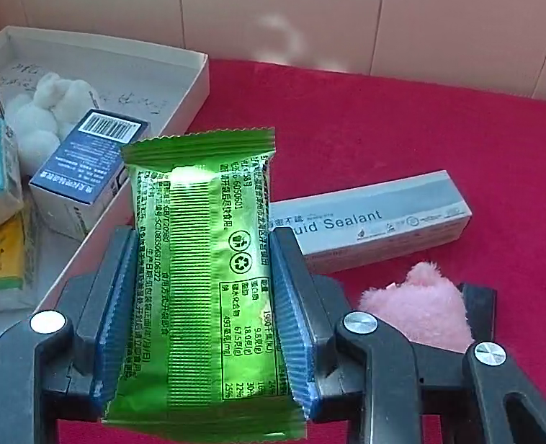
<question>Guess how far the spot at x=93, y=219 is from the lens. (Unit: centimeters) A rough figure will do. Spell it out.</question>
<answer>Twenty-five centimetres</answer>
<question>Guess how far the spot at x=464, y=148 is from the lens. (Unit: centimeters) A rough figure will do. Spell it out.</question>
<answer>Thirty-six centimetres</answer>
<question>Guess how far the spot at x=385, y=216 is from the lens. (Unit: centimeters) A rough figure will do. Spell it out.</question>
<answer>Twenty-eight centimetres</answer>
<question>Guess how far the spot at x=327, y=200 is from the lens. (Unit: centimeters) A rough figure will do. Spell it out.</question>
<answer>Twenty-eight centimetres</answer>
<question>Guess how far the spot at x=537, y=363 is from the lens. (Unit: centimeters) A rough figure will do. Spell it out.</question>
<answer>Twenty-four centimetres</answer>
